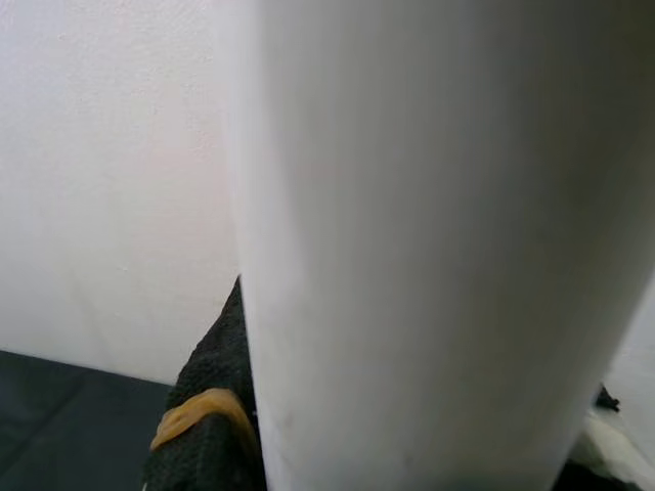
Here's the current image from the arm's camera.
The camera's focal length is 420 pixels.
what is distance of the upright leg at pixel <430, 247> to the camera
It's 5.3 cm away.
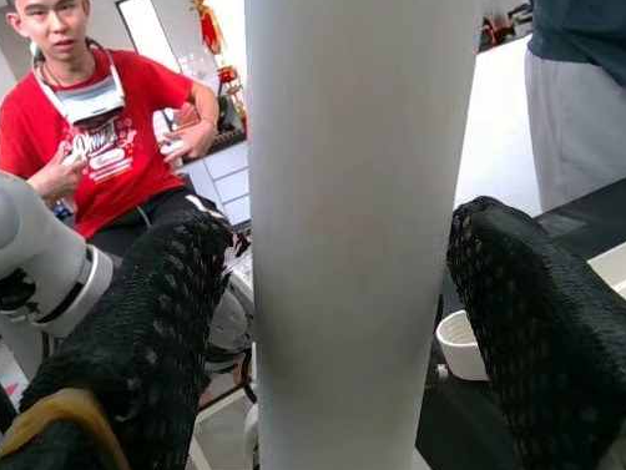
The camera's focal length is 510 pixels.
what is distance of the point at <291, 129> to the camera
It's 7.1 cm away.
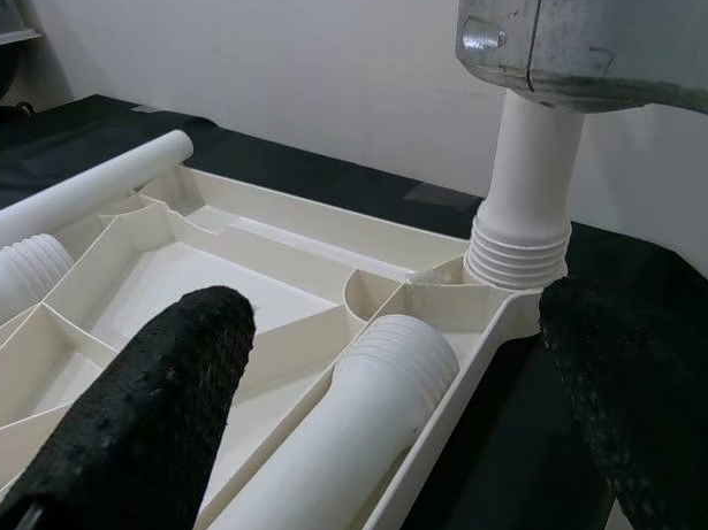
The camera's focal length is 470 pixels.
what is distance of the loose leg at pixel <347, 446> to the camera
It's 18.7 cm away.
